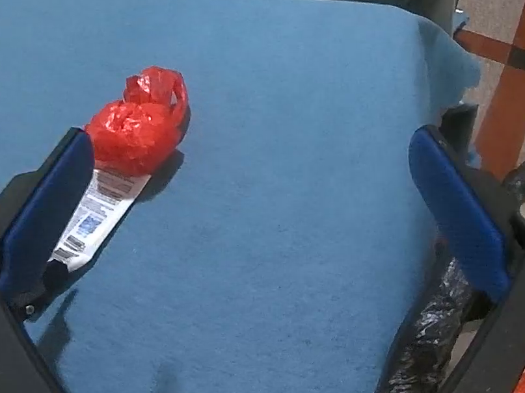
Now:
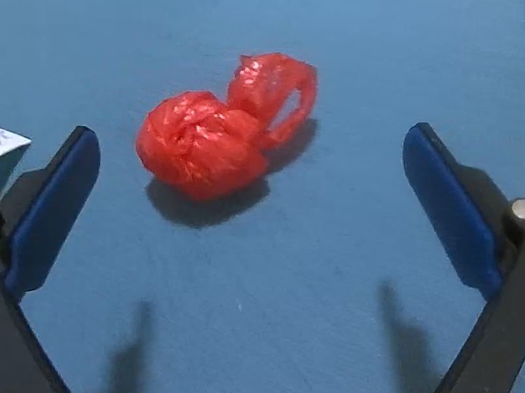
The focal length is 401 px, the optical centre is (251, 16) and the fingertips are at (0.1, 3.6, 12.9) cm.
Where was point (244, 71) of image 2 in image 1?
[140, 80]
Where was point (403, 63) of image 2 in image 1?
[288, 83]
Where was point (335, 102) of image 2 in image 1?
[227, 113]
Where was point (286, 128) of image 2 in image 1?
[173, 122]
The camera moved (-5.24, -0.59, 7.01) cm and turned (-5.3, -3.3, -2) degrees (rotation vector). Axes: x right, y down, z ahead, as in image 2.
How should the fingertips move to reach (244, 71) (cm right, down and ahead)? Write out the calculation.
In image 1: (140, 80)
Lens distortion: small
Without the rotation = (140, 80) rotated by (5.3, 3.3, 2) degrees = (164, 38)
Disparity in x = 164 − 244 = -80 px
Pixels from centre = 164 − 251 = -87 px
Depth = (focal length × move right − pixels from centre × move ahead) ÷ disparity = (401 × (-5.24) − (-87) × 7.01) ÷ (-80) = (-2101.24 − (-609.87)) ÷ (-80) = -1491.37 ÷ (-80) = 18.6 cm
Right of the camera = (x − centre x) × depth ÷ focal length = (244 − 251) × 18.6 ÷ 401 = -0.3 cm
Down from the camera = (y − centre y) × depth ÷ focal length = (71 − 16) × 18.6 ÷ 401 = 2.6 cm
From the fingertips = (right, down, depth) − fingertips = (-0.3, 2.6, 18.6) − (0.1, 3.6, 12.9) = (-0.4, -1.0, 5.7) cm
If I closed now, would that point be between the fingertips? no
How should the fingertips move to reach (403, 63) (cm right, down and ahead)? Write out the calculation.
In image 1: (288, 83)
Lens distortion: too large to triangulate
Estimated depth ≈ 23.8 cm
Right of the camera ≈ 9.5 cm
Down from the camera ≈ 3.0 cm
From the fingertips = (right, down, depth) − fingertips = (9.5, 3.0, 23.8) − (0.1, 3.6, 12.9) = (9.4, -0.6, 10.9) cm
If I closed now, would that point be between the fingertips? no
